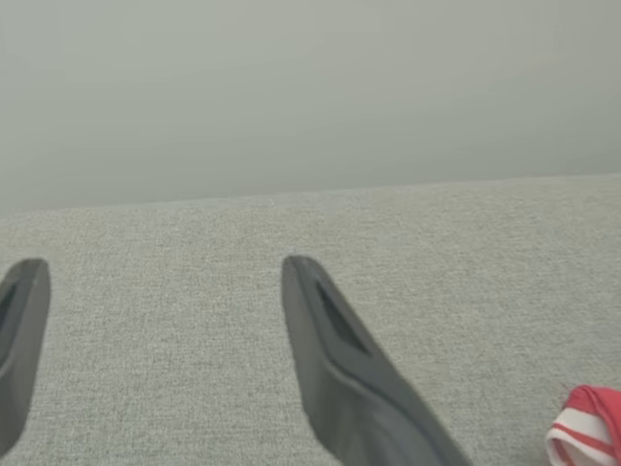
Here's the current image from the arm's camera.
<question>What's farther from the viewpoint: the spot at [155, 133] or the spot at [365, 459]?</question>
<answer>the spot at [155, 133]</answer>
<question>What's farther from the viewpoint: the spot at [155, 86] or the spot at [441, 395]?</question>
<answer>the spot at [155, 86]</answer>
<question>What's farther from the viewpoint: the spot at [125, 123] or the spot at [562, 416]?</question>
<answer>the spot at [125, 123]</answer>
